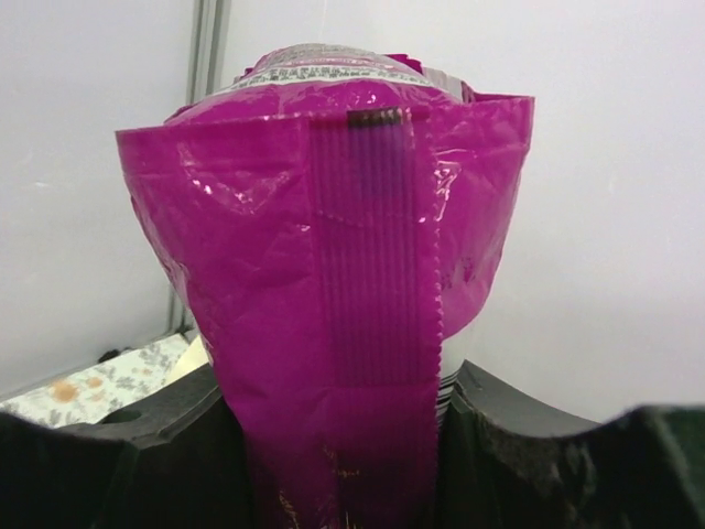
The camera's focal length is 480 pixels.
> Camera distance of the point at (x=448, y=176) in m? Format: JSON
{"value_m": 0.068}
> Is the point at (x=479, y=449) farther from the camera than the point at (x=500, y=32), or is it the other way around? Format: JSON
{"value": "point at (x=500, y=32)"}
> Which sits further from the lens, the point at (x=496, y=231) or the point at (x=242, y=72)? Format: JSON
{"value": "point at (x=242, y=72)"}
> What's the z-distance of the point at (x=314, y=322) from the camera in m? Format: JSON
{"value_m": 0.070}
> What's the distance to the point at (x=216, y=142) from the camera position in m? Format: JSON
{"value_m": 0.064}
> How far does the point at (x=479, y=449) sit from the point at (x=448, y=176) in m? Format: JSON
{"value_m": 0.037}
